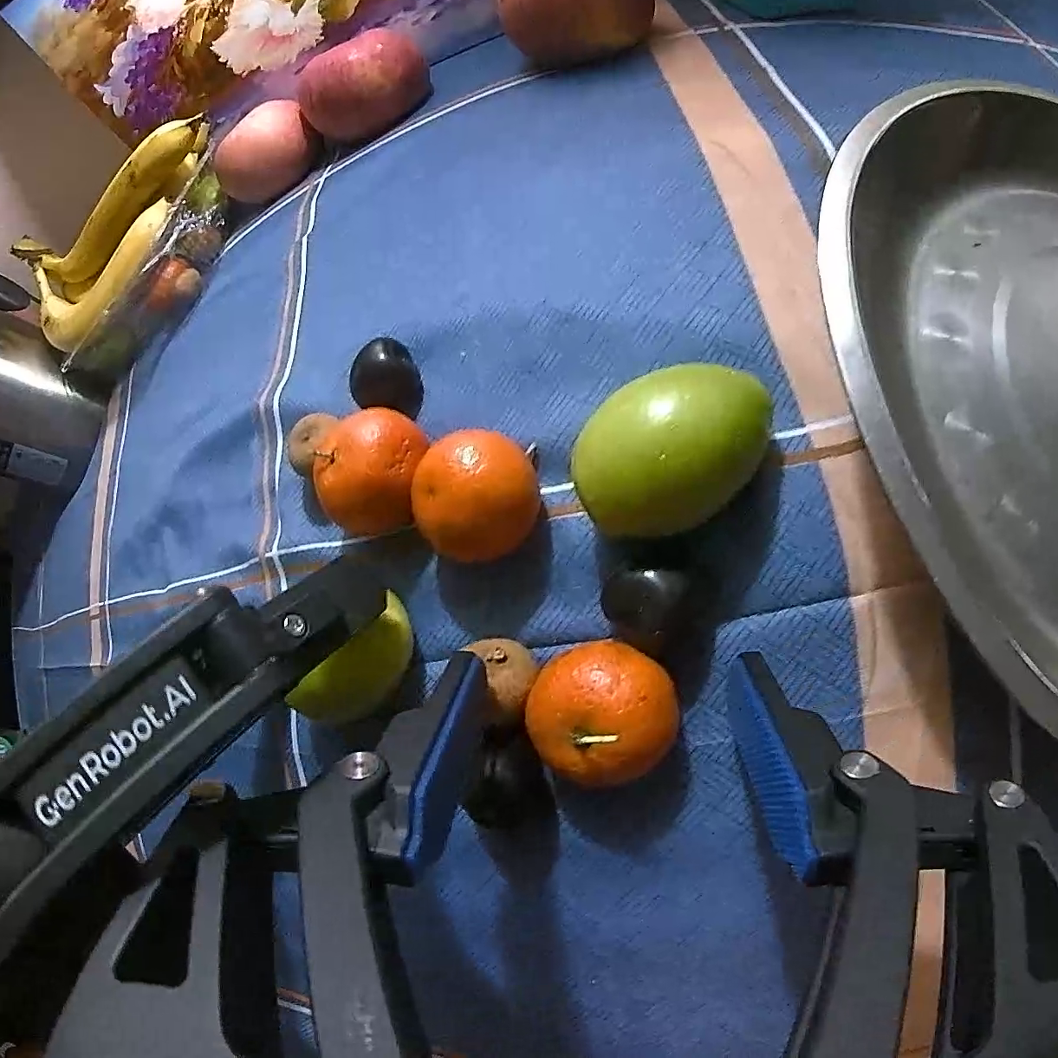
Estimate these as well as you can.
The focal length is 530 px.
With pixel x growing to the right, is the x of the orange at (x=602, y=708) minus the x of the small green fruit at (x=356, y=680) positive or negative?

Positive.

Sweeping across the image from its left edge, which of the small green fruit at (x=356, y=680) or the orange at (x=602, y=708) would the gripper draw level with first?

The small green fruit.

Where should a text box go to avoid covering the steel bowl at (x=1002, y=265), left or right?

Left.

